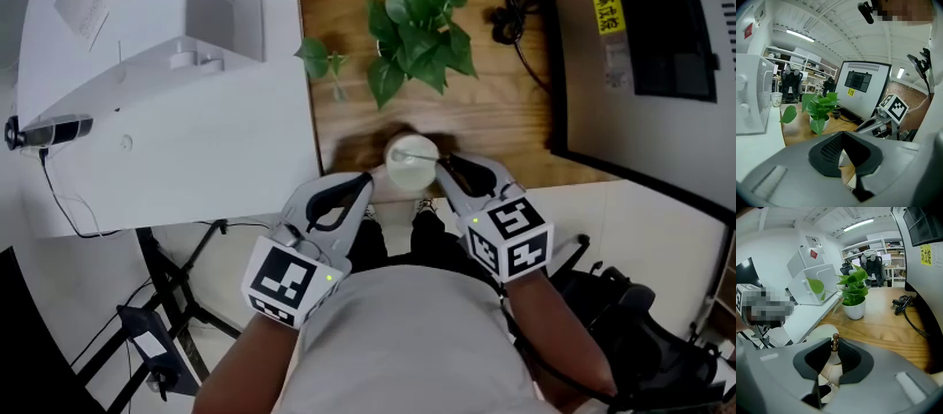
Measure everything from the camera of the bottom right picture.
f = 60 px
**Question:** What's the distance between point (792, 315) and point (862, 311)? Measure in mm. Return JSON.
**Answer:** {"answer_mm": 557}

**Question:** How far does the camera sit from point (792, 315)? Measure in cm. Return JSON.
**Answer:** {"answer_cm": 46.1}

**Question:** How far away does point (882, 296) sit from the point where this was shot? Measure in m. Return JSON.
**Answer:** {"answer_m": 0.330}

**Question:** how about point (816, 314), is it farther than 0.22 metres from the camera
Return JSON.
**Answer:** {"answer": true}

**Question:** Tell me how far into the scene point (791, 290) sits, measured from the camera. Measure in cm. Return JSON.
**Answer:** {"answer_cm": 50.9}

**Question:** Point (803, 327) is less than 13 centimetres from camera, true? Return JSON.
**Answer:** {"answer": false}

